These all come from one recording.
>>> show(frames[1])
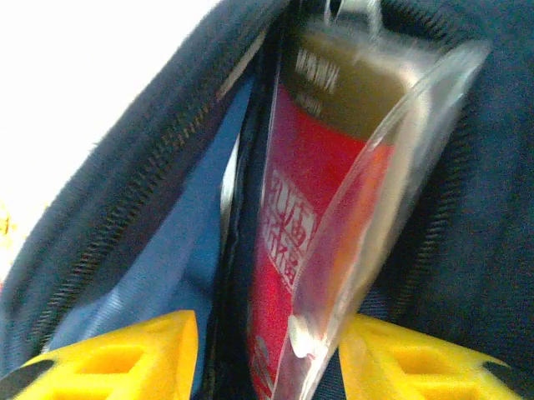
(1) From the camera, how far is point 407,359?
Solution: 7.1cm
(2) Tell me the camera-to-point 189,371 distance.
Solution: 8.6cm
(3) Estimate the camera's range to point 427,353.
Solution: 7.0cm
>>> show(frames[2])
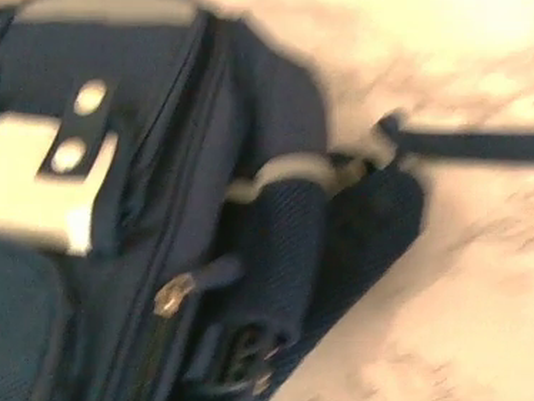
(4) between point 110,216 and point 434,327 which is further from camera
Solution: point 434,327
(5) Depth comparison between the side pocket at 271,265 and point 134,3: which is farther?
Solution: point 134,3
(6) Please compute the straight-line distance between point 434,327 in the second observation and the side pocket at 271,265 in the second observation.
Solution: 9.9cm
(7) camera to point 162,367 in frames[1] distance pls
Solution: 6.6cm
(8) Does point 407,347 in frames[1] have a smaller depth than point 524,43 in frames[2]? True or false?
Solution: true
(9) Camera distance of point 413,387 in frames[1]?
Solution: 5.6cm
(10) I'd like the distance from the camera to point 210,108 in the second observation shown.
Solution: 29.3cm
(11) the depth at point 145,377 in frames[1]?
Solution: 5.9cm
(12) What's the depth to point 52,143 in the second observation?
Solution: 27.1cm
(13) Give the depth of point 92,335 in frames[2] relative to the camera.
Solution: 22.7cm
